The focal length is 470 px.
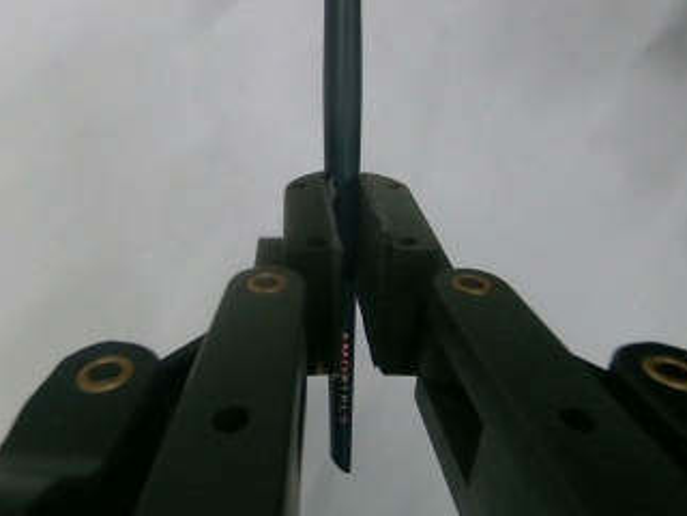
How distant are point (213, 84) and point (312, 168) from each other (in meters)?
0.056

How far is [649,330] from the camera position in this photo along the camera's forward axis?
0.212 metres

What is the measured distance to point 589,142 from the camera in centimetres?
23.2

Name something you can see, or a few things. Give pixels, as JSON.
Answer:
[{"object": "slim dark pencil", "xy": [342, 97]}]

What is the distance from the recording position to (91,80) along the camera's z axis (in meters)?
0.185

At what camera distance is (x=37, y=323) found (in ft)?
0.522

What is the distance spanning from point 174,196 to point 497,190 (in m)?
0.140

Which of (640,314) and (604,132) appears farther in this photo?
(604,132)

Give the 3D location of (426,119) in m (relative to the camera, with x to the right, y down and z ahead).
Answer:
(0.037, -0.063, 0.215)

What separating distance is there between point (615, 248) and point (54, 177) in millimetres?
241

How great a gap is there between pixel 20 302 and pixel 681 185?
0.971 ft

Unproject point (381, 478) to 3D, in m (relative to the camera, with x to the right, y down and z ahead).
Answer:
(0.014, 0.081, 0.172)

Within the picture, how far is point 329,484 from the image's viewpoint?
168 millimetres

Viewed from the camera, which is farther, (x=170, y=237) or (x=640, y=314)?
(x=640, y=314)

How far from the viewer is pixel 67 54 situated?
0.610 ft

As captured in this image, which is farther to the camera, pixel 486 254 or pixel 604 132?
pixel 604 132

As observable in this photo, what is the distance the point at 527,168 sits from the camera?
22.0cm

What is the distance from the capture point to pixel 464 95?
0.731 feet
